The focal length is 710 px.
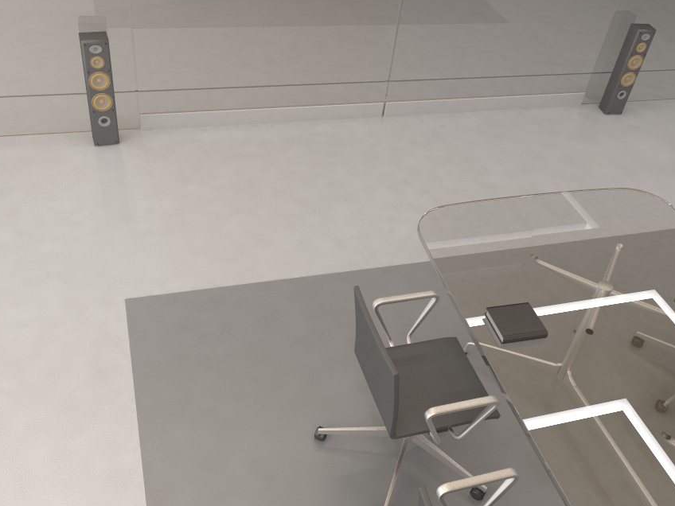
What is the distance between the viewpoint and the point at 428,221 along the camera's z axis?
3052mm

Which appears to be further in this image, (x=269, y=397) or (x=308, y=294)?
(x=308, y=294)

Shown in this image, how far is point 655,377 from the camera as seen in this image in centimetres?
250

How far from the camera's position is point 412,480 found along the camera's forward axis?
2.91m

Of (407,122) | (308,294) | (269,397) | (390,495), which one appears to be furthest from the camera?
(407,122)

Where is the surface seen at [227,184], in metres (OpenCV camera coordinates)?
(-0.67, -0.42, 4.32)

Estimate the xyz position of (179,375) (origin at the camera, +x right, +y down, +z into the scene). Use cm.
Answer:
(-71, 55, 319)

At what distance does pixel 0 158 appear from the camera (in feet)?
14.0

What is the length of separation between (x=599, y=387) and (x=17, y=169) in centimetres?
345

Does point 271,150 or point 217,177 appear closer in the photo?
point 217,177

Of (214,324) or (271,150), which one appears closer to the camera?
(214,324)

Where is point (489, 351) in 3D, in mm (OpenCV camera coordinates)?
(544, 351, 2514)

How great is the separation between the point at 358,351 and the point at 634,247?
4.34 ft

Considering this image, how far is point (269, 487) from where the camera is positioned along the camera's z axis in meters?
2.82

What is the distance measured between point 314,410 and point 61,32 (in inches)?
106

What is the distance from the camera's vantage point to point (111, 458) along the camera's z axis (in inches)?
112

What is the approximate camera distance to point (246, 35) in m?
4.45

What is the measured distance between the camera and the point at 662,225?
322 centimetres

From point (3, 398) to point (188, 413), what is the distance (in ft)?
2.54

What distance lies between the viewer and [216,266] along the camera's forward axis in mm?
3757

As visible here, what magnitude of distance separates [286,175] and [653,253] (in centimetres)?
226

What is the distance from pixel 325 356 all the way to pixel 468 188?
5.78 ft

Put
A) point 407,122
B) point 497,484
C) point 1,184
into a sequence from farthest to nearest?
1. point 407,122
2. point 1,184
3. point 497,484
